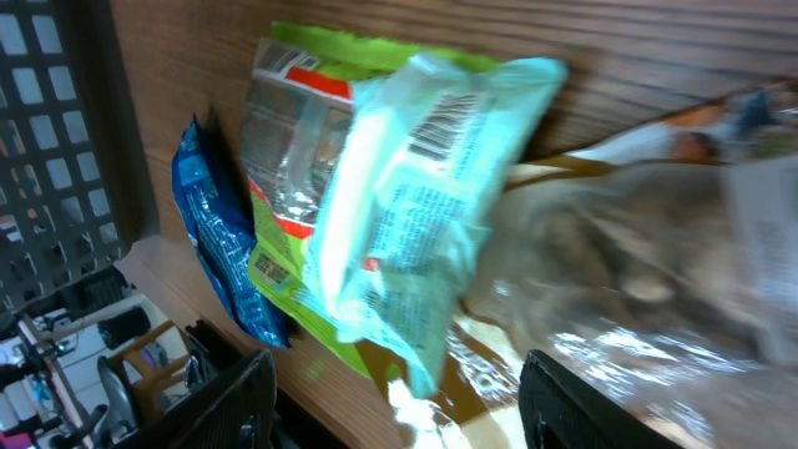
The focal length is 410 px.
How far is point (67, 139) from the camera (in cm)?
34.8
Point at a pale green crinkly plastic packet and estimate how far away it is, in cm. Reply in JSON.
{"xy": [447, 119], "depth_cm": 12.5}
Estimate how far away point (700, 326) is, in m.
0.116
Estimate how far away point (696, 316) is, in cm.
11.6
